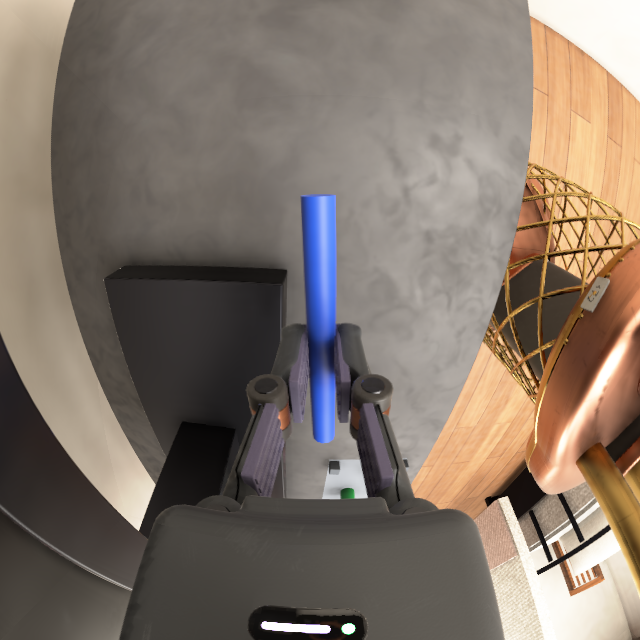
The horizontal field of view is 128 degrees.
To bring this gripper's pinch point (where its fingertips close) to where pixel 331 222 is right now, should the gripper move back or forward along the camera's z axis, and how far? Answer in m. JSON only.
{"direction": "back", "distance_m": 0.027}

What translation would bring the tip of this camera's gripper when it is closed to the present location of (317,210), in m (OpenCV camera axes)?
(-0.002, -0.061, -0.032)

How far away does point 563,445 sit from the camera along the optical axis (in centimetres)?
24.8

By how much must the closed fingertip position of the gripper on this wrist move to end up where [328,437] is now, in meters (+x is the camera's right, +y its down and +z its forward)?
(0.005, 0.053, 0.031)

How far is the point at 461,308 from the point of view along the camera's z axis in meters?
0.282

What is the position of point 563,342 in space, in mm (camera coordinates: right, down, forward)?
(272, 25, 239)

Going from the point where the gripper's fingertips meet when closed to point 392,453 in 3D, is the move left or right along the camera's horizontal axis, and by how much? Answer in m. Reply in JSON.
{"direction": "right", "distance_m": 0.020}

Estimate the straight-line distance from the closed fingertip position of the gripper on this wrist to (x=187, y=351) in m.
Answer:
0.178

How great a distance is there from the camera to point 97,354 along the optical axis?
31.0cm

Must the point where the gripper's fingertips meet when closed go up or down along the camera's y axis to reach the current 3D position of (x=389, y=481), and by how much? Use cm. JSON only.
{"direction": "down", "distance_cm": 2.5}

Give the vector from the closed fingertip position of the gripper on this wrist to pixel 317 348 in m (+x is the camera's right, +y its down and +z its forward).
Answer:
(-0.002, -0.006, -0.002)

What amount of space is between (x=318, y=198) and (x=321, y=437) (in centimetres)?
13.3

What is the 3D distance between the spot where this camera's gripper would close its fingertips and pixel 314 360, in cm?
0.4

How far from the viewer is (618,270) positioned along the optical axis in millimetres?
186

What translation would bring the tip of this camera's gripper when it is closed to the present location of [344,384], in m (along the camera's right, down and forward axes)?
(0.008, 0.005, -0.031)

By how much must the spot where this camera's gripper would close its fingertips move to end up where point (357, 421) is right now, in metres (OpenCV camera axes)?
(0.013, 0.018, -0.034)

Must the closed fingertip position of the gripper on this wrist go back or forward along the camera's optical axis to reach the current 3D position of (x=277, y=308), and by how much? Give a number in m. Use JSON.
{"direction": "forward", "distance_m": 0.102}

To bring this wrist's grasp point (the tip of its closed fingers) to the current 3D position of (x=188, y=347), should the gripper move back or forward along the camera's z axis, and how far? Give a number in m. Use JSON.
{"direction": "forward", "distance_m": 0.120}
